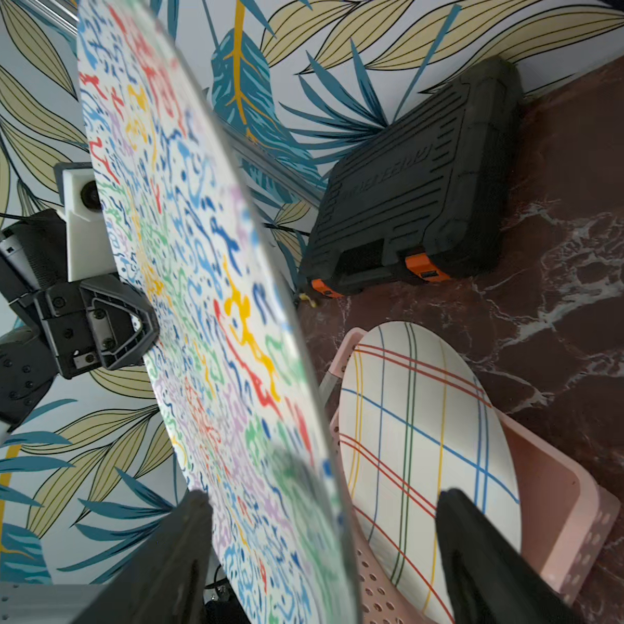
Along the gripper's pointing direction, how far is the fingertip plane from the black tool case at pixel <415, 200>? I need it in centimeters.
40.7
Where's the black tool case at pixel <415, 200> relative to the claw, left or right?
right
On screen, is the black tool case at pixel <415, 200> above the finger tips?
yes
